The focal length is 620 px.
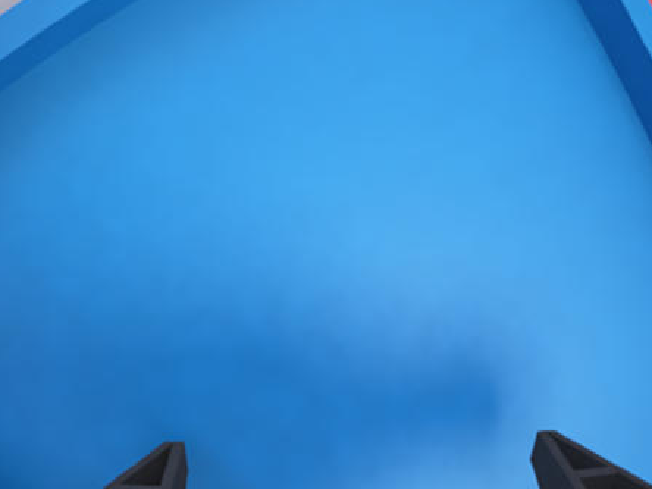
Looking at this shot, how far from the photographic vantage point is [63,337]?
99mm

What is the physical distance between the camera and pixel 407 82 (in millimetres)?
108

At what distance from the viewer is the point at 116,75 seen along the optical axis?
0.322 ft

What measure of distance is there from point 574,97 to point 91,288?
0.10 metres

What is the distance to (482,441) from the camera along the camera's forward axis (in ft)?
0.38

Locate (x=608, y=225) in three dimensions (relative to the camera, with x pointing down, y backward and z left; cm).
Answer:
(-0.4, -11.7, -5.7)

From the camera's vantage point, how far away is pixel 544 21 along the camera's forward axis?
11.2 centimetres

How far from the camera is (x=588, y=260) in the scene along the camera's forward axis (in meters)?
0.12

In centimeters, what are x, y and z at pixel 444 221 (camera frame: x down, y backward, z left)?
(-0.4, -11.0, -2.1)

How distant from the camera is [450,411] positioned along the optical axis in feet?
0.37

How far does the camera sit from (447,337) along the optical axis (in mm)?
112

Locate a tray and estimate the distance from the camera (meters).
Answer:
[310, 267], 0.107 meters

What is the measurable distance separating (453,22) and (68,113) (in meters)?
0.07

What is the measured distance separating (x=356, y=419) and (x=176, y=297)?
0.128 ft
